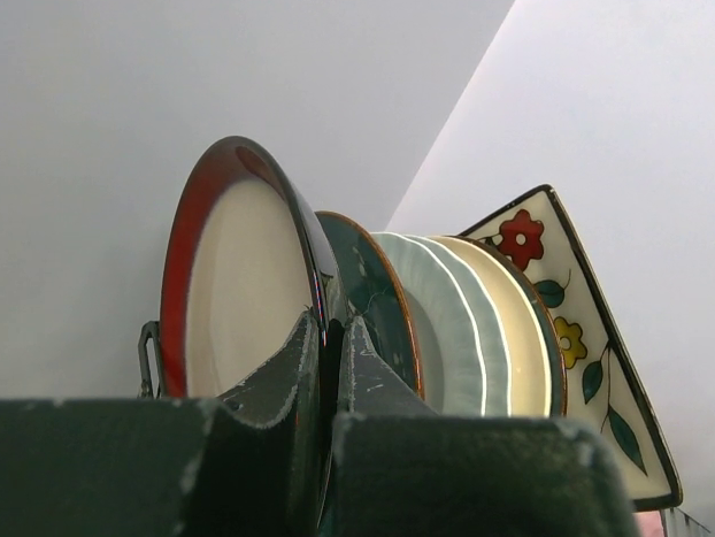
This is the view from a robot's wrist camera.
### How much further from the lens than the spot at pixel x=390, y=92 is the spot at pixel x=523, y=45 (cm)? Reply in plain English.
Compared with the spot at pixel x=390, y=92, the spot at pixel x=523, y=45 is farther from the lens by 13.1 centimeters.

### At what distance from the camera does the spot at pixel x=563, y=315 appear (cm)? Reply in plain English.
From the look of it, the spot at pixel x=563, y=315 is 30.5 centimeters from the camera.

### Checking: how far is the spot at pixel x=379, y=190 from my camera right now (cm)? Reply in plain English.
The spot at pixel x=379, y=190 lies at roughly 75.2 centimeters from the camera.

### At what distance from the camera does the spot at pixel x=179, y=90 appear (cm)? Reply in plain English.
The camera is separated from the spot at pixel x=179, y=90 by 30.8 centimeters.

